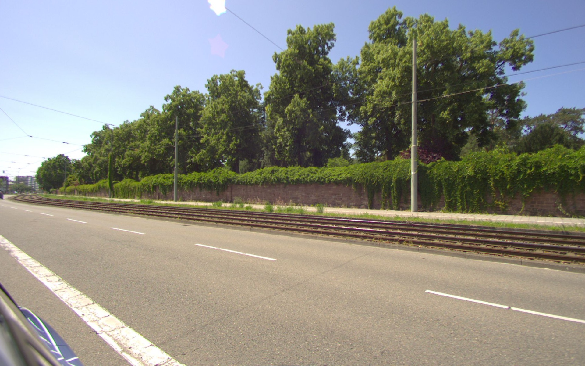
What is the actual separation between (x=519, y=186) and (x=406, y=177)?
5.76 m

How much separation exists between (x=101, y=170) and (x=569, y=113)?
9789 cm

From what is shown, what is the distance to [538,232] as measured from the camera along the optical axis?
34.3 ft

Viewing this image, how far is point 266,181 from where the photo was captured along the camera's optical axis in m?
27.3

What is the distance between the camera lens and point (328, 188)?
76.8 ft

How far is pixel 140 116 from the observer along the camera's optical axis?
176ft

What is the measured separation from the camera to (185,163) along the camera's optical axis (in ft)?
136

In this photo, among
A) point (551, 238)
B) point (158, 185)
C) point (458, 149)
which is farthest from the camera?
point (158, 185)

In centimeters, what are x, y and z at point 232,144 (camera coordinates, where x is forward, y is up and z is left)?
(3277, 390, 601)

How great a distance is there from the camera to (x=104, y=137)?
7712 centimetres

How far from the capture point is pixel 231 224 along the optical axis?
1400cm

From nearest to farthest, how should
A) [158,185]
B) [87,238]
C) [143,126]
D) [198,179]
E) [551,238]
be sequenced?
[87,238] → [551,238] → [198,179] → [158,185] → [143,126]

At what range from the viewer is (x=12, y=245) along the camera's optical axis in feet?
26.8

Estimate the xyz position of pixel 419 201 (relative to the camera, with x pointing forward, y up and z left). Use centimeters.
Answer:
(1905, -118, -823)

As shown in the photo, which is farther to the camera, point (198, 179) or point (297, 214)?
point (198, 179)

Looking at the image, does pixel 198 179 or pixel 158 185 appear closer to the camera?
pixel 198 179

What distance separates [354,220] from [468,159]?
7736 millimetres

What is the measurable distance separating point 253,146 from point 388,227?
1153 inches

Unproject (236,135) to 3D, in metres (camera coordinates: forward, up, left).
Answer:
(34.14, 5.06, 5.76)

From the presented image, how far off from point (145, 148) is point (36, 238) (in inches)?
1697

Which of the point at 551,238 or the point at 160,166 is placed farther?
the point at 160,166

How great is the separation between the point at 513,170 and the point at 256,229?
13.8 meters

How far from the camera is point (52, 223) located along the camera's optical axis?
14.3 metres
